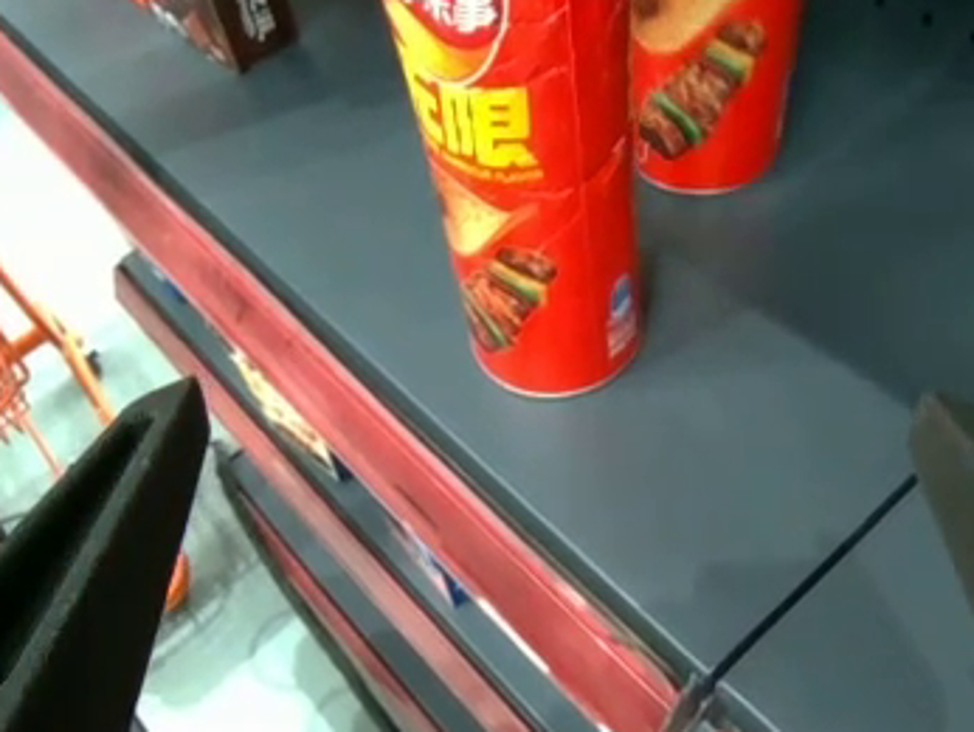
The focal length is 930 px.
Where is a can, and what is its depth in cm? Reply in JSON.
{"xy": [508, 4], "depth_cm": 21.0}
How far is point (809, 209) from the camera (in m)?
0.38
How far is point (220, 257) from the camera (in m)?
0.42
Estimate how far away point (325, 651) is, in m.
1.36
